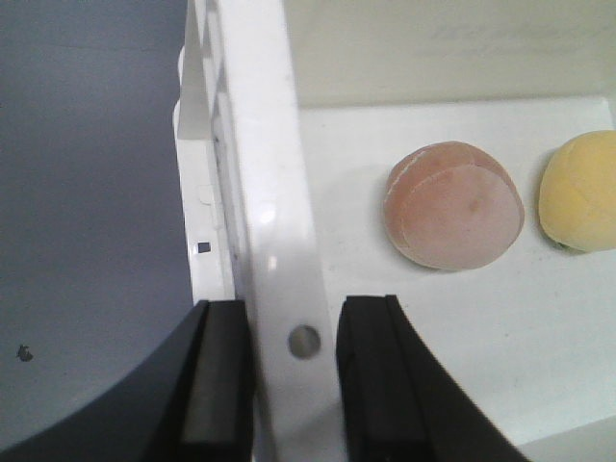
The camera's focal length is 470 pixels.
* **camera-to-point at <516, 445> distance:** 13.7 in
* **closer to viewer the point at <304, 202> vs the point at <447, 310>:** the point at <304, 202>
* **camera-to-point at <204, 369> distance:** 3.3 in
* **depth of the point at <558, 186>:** 13.7 in
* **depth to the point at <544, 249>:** 14.8 in
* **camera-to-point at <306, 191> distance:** 3.7 in
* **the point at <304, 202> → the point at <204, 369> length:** 1.4 in
